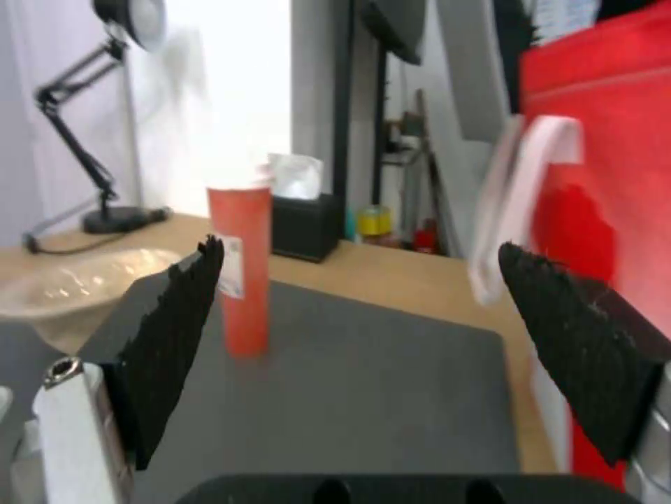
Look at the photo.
(1) Verify: the point at (330, 276) has smaller depth from the camera than the point at (530, 175). Return JSON.
Solution: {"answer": false}
(2) Compare the depth of the point at (489, 451) and the point at (608, 417). Which is farther? Return JSON.
Solution: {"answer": "point at (489, 451)"}
(3) Camera distance of the point at (245, 124)? Give it in millimeters. Return JSON.
Solution: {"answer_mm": 902}
(4) Of the two, the point at (469, 72) and the point at (560, 330), which one is farther back? Return JSON.
Solution: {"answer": "point at (469, 72)"}
(5) The point at (560, 330) from the point at (469, 72), distance? Give it in millimeters. Return JSON.
Solution: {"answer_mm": 1670}
(6) distance the point at (330, 276) and the point at (489, 451)
Give it in millimeters. Return JSON.
Solution: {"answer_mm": 392}
